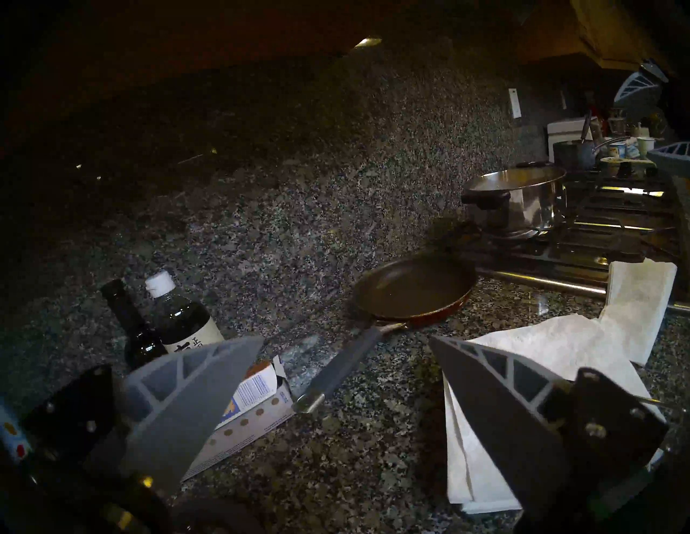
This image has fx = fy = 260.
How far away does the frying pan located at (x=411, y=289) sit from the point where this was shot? Approx. 465 mm.
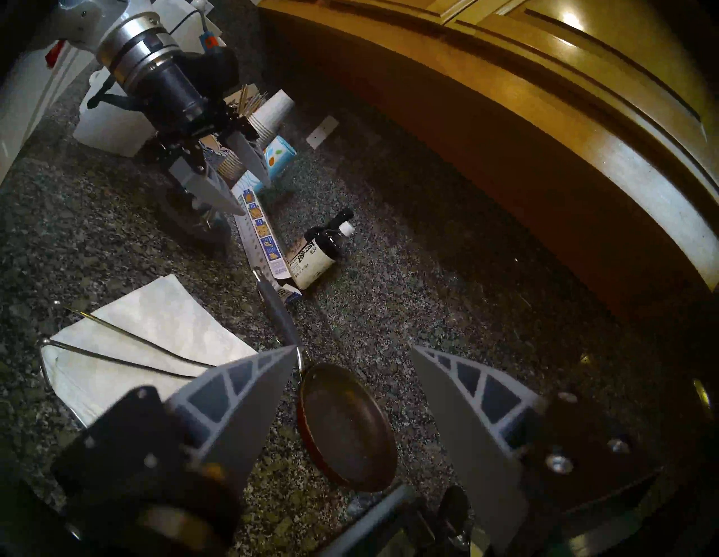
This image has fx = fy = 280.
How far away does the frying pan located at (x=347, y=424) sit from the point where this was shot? Approx. 432 mm.
